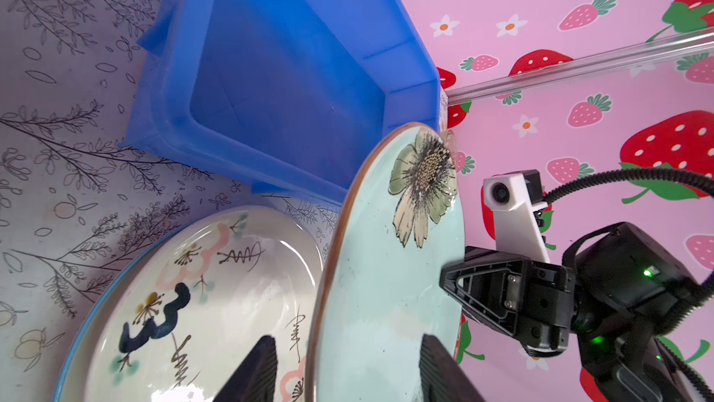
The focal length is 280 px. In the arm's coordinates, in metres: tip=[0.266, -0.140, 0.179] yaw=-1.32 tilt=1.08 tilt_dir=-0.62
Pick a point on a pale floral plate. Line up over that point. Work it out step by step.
Pale floral plate: at (227, 286)
Going straight down, the gripper lands at: (325, 346)
Offset right in the picture ≈ 0.053 m (as if seen from straight overhead; perspective puts the point's pixel left of the landing spot)
Offset up in the picture ≈ -0.001 m
Picture right, in the arm's axes = (cos(yaw), sin(yaw)) = (cos(-1.32), sin(-1.32)) = (0.248, -0.969)
Picture up, in the arm's axes = (-sin(yaw), cos(yaw)) = (0.969, 0.248)
Move = offset right * picture right + offset up * picture up = 0.053 * (0.248, -0.969) + (-0.001) * (0.969, 0.248) = (0.012, -0.052) m
New position = tip + move = (0.266, -0.140) + (0.012, -0.052) = (0.278, -0.192) m
Distance to move = sqrt(0.012^2 + (-0.052)^2) = 0.053 m
Lined up before the move (within 0.02 m)? 0.053 >= 0.02, so no
